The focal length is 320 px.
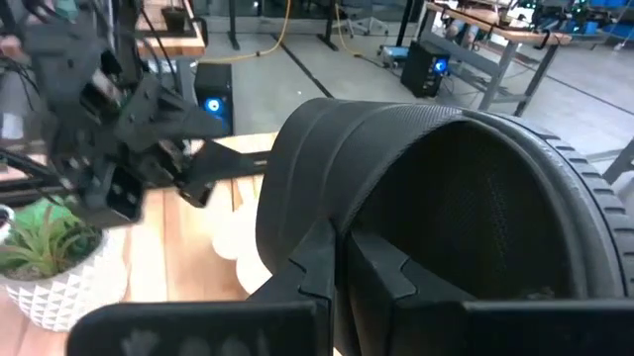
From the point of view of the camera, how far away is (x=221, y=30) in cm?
469.5

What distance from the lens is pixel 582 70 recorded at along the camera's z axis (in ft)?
15.422

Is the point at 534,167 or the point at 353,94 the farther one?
the point at 353,94

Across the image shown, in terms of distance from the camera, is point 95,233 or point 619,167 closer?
point 95,233

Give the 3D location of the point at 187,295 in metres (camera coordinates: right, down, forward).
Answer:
(-0.210, 0.196, 0.533)

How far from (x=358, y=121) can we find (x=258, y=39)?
16.243ft

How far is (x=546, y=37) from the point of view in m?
2.792

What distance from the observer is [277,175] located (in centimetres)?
14.2

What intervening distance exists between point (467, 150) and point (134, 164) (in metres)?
0.261

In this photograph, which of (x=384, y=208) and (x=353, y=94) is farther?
(x=353, y=94)

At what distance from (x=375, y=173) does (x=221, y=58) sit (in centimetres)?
417.5

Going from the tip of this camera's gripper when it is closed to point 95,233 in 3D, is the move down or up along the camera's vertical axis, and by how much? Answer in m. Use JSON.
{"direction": "down", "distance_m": 0.059}

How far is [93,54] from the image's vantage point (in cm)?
22.1

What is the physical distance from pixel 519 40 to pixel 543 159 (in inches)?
132.56

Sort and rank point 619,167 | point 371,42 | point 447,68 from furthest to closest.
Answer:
1. point 371,42
2. point 447,68
3. point 619,167

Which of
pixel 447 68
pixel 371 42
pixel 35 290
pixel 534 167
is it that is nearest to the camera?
pixel 534 167

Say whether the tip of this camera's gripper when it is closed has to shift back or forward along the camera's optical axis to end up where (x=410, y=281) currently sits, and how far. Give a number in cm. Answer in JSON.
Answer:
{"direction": "back", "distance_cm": 4.4}

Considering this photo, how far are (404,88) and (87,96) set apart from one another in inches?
150.14

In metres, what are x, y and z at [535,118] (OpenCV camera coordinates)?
(2.279, -0.603, 3.320)

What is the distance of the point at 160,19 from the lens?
1.680m

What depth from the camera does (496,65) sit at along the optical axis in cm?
297.7

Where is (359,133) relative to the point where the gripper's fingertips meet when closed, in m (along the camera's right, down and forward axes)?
(0.005, -0.033, 0.005)

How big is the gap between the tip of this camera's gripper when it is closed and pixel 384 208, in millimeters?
47

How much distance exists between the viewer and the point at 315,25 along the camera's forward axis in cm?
504.9

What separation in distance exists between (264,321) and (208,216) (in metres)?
0.680

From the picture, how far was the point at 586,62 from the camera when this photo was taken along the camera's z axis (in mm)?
5041

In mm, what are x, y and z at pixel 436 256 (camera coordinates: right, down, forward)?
(53, 35, 142)
